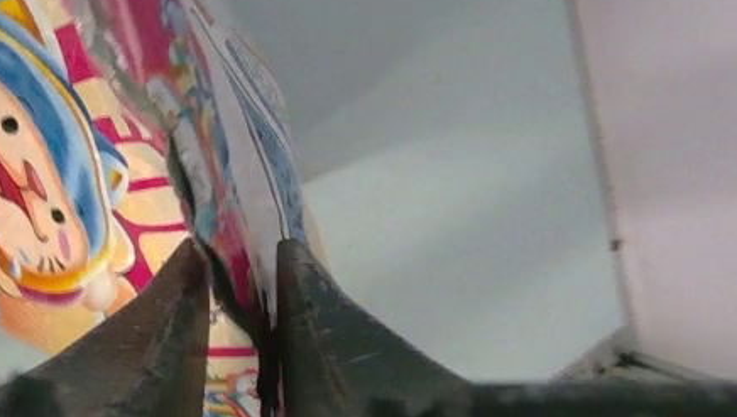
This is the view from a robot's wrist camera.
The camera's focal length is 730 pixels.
the camera and the spot at pixel (x=188, y=21) less than 6 centimetres apart? Format: JSON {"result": false}
Find the depth of the spot at pixel (x=627, y=97). In cm, please. Format: JSON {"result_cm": 61.8}
Order the spot at pixel (x=509, y=213) and the spot at pixel (x=12, y=262) by distance to the camera: which is closest? Format: JSON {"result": "spot at pixel (x=12, y=262)"}
Could you estimate how far the spot at pixel (x=377, y=151) is from the camera, in cm? Format: JSON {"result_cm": 50.7}
From this vantage point, how far off is the spot at pixel (x=445, y=242), in cm? Format: JSON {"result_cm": 55.7}
What's the depth to the spot at pixel (x=648, y=88), in cm? Format: JSON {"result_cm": 60.2}
How much is the distance from the spot at pixel (x=509, y=213) to the spot at pixel (x=648, y=88), in cm? Format: JSON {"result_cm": 14.4}
